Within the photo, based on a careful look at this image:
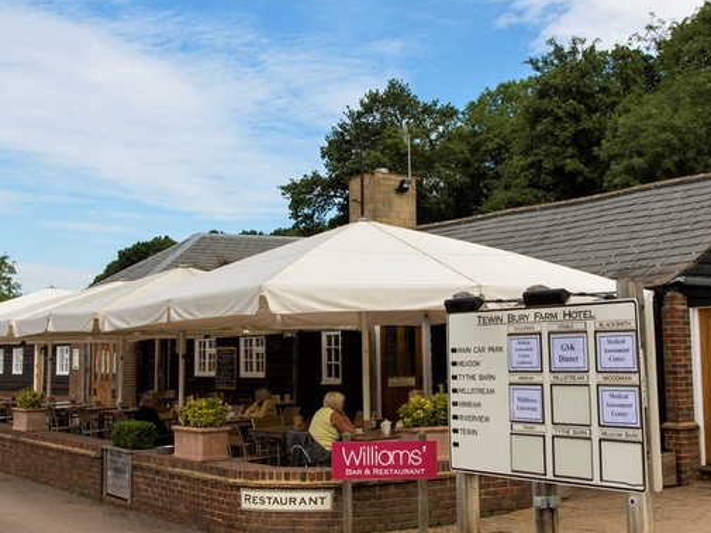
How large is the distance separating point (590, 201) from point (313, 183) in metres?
38.8

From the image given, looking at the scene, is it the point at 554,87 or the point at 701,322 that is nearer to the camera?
the point at 701,322

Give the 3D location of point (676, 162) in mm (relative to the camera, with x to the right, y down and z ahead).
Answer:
(12185, -3951, 35823)

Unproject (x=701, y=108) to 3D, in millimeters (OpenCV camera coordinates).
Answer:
(13534, -6162, 36746)

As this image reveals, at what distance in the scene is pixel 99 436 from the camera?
53.2 ft

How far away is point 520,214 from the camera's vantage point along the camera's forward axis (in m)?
19.7

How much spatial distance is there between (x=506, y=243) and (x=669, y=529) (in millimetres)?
9402

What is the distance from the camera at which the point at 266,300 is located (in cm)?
912

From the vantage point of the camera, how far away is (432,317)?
12.0 m

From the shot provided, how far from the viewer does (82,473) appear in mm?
13567

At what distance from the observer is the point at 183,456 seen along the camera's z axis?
10.7 meters

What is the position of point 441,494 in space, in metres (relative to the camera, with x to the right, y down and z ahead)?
(0.87, 2.31, 9.82)

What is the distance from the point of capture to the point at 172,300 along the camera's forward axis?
35.3 feet

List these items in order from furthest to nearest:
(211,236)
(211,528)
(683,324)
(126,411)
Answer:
(211,236) → (126,411) → (683,324) → (211,528)

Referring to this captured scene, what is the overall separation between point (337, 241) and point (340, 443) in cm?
273

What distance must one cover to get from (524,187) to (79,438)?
30728 mm

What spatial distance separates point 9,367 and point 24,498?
28.2 m

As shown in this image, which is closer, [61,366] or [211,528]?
[211,528]

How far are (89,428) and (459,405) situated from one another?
8.97 m

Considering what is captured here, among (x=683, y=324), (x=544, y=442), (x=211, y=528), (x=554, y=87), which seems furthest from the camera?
(x=554, y=87)

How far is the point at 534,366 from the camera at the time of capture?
841cm

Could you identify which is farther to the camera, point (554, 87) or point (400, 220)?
point (554, 87)

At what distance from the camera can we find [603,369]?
7.73 meters
